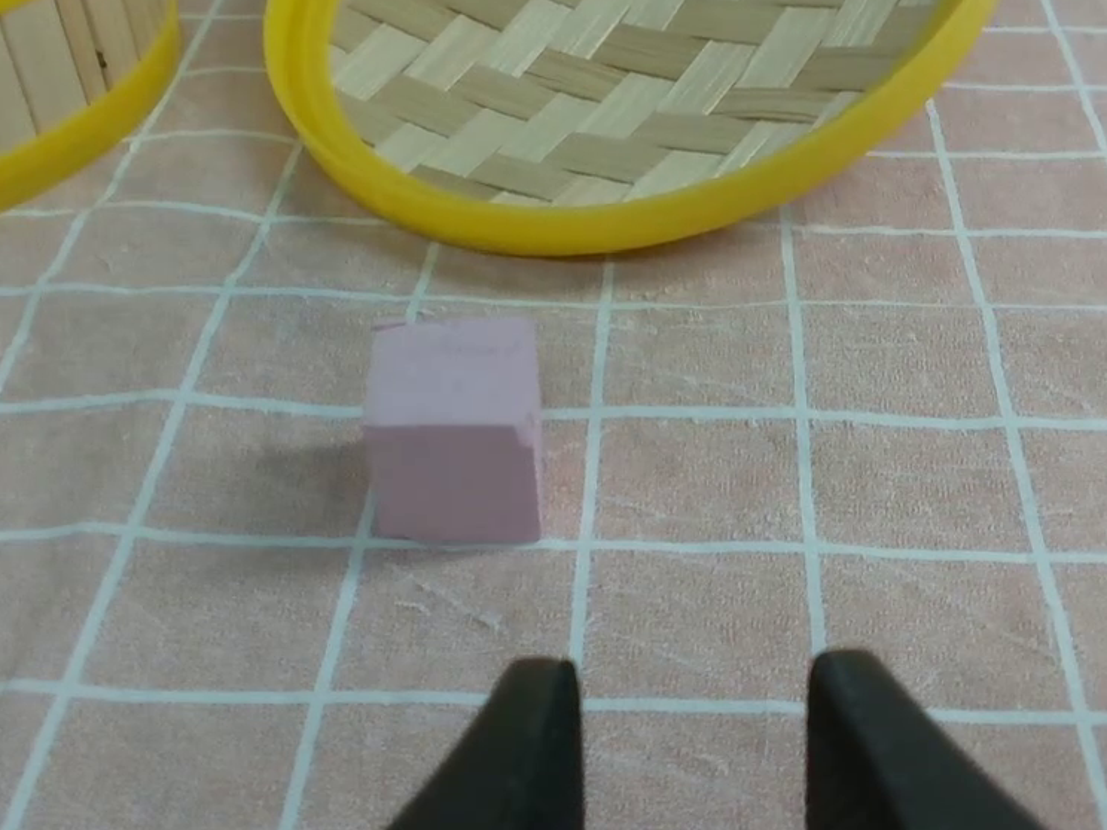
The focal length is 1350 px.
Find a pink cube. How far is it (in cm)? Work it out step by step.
Position in the image: (451, 406)
Edge pixels: (452, 320), (452, 542)
Apparent size = 542 - 320 = 222 px
Actual size ~ 4.7 cm
Distance from the camera = focal length * actual size / apparent size = 1350 * 4.7 / 222 = 28.6 cm
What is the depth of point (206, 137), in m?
0.411
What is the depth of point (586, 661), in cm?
26.5
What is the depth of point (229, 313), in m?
0.346
